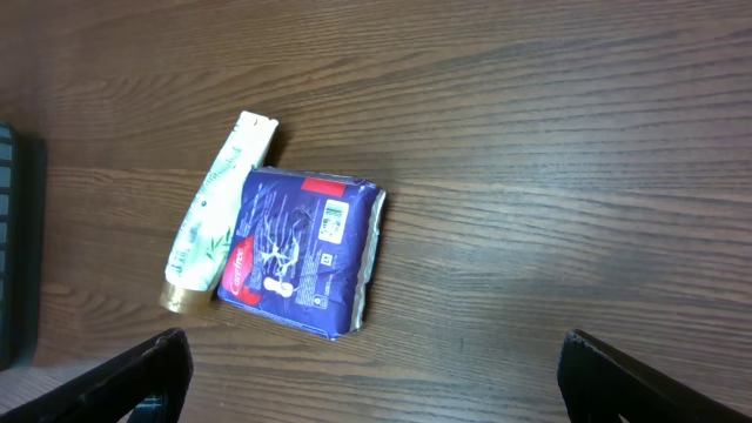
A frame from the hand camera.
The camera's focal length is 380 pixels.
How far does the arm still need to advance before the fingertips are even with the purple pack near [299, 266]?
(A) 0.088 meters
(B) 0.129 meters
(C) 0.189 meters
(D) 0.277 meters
C
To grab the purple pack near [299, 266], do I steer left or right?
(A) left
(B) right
A
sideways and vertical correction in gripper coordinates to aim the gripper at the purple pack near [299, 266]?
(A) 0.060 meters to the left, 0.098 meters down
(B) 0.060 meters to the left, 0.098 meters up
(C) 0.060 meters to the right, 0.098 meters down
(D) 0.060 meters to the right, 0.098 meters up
A
